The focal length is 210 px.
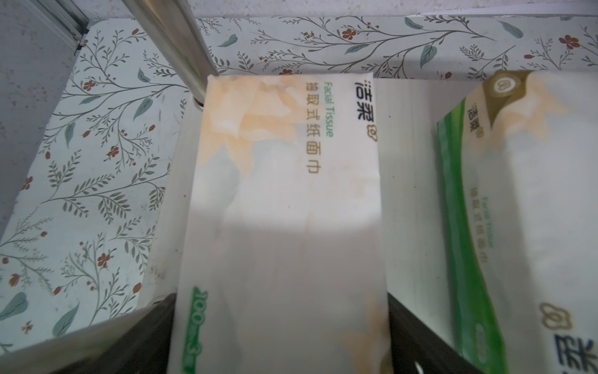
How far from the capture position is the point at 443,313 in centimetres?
11.7

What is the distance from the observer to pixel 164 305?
80mm

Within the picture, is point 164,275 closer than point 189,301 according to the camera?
No

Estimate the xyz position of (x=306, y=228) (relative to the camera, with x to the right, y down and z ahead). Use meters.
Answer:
(0.008, 0.015, 0.077)

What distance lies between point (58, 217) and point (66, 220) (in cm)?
1.1

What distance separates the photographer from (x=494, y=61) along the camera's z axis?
22.4 centimetres

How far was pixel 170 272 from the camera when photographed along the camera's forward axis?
137 millimetres

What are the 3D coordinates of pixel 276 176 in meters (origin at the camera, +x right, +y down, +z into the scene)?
(-0.003, -0.003, 0.082)

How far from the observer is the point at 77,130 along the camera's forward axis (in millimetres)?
255

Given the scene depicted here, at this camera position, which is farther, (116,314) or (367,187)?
(116,314)

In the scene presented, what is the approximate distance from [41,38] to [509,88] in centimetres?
53.1

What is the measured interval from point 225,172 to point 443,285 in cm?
13.5

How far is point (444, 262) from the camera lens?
12.3 cm

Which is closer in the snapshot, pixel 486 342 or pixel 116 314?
pixel 486 342

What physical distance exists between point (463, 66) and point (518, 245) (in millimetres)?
225

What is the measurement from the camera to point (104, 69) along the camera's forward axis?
0.907 ft

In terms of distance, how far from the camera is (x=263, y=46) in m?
0.264

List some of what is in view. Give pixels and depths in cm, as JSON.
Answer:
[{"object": "chrome leg", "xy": [168, 41], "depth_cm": 11.9}]
